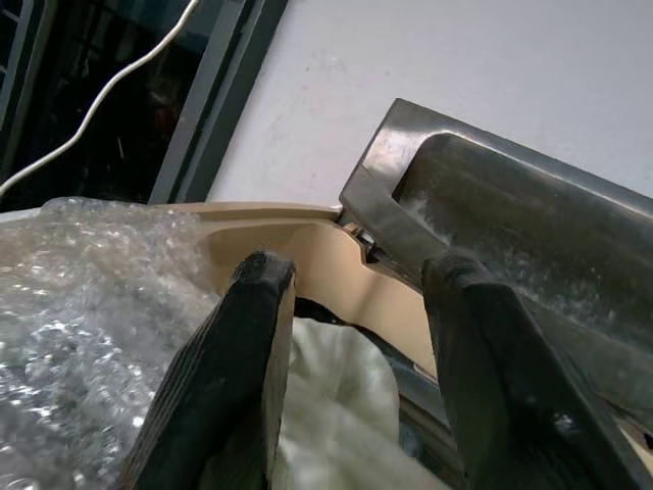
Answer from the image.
Farther one, the point at 196,182 or the point at 232,292? The point at 196,182.
Give an estimate of the distance between the point at 320,52 and the point at 612,238. Roughly is fine. Approximately 53 centimeters.
For the log: distance between the point at 259,42 and the point at 205,110? Roughly is fine. Approximately 15 centimeters.
